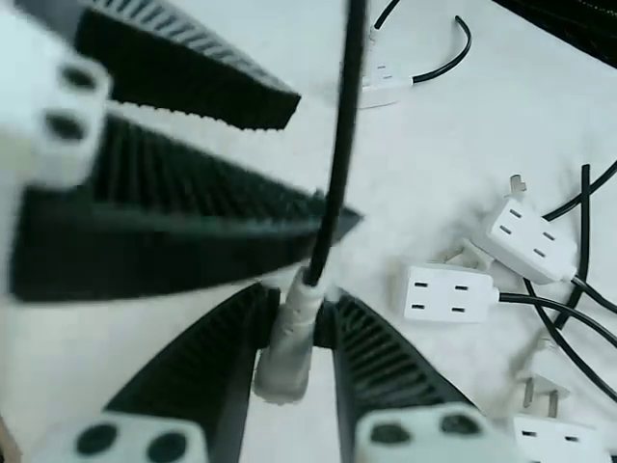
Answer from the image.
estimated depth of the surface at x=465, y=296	23.0 cm
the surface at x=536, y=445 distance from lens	19.6 cm
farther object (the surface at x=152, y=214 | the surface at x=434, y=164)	the surface at x=434, y=164
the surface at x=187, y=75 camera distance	10.4 cm
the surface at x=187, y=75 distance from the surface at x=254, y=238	4.8 cm
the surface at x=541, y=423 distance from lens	20.2 cm
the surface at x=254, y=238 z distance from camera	8.2 cm
